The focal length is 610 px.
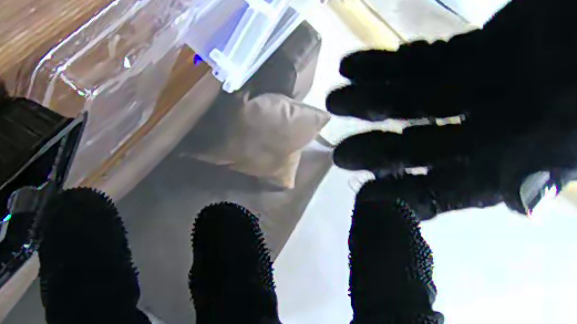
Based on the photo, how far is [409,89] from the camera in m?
0.338

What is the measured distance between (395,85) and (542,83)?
0.313 feet

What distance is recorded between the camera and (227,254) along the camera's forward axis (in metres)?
0.120

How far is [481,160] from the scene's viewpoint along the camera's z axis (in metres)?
0.269

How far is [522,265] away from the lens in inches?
37.19

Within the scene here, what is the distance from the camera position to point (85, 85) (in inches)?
15.32

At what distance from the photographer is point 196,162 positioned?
0.771 meters

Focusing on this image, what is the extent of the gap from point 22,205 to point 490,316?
0.712 meters

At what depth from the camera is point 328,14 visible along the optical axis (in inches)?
42.75

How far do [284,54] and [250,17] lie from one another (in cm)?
46.2

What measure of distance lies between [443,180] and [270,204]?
1.701 ft

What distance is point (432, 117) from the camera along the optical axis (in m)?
0.329

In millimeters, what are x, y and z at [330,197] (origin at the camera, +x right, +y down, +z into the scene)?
(56, 50, 839)

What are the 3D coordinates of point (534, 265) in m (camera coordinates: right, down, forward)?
(0.374, 0.161, 0.955)

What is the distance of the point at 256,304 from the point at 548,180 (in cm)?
15.6

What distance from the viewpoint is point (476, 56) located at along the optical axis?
30.9 centimetres

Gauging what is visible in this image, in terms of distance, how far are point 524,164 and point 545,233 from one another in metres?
0.855

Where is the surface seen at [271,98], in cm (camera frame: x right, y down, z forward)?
(-2.6, -9.2, 90.6)
